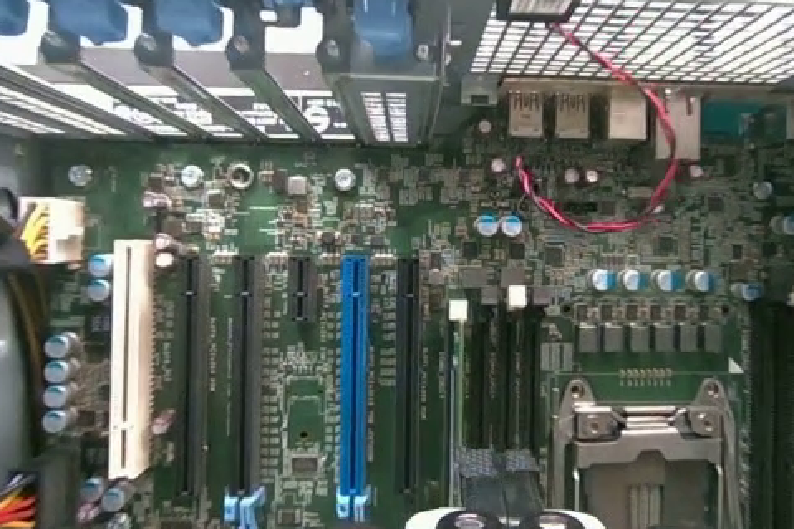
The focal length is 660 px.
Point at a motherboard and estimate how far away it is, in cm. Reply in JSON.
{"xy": [305, 330], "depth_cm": 25.3}
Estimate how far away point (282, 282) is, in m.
0.25
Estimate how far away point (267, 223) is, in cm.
25.3
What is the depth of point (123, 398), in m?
0.23
